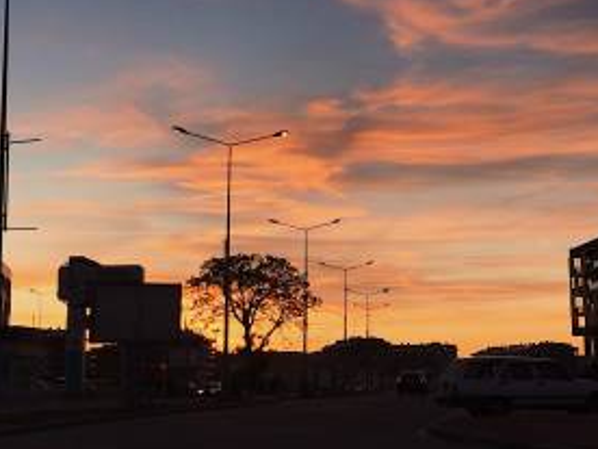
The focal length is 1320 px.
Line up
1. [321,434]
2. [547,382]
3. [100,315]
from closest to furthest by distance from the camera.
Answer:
[321,434]
[547,382]
[100,315]

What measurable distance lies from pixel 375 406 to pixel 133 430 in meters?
25.4

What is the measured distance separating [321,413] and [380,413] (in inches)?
106

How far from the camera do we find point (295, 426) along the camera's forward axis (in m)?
37.6

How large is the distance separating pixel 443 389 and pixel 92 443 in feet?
54.9

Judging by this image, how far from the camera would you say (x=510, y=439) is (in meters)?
25.9

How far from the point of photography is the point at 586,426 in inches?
1196

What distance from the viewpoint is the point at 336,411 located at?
5387 centimetres

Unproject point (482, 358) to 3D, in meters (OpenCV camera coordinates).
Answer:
(5.92, 4.35, 42.44)

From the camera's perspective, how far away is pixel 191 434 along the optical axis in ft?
107

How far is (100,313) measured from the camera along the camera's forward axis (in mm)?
77059

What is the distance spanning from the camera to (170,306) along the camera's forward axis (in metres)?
77.3

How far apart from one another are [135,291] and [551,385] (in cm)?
3989

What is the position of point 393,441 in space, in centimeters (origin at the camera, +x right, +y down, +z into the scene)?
(205, 469, 2862)

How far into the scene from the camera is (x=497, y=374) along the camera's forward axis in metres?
41.5

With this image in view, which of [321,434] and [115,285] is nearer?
[321,434]

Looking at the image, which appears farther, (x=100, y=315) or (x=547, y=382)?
(x=100, y=315)

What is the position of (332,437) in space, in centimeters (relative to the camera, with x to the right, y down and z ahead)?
(79, 492, 3080)

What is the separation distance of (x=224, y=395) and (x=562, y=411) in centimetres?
3161

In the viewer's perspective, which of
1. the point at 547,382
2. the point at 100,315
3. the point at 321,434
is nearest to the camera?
the point at 321,434

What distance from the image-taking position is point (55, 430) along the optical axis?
37.1 m

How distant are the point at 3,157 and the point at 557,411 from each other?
20.3 metres
